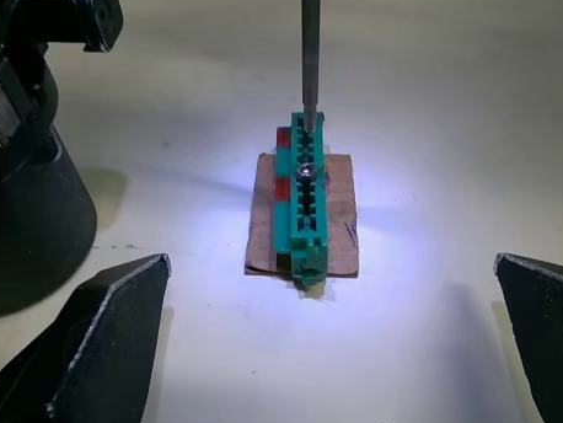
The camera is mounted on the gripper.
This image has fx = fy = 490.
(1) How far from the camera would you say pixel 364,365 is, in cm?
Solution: 9.5 centimetres.
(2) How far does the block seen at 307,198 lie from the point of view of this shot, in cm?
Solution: 11.2 centimetres.
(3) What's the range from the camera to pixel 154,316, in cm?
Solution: 9.7 centimetres.
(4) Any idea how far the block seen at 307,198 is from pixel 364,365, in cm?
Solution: 3.9 centimetres.
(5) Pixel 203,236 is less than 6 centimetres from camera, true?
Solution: No.
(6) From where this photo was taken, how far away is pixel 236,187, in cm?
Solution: 12.6 centimetres.
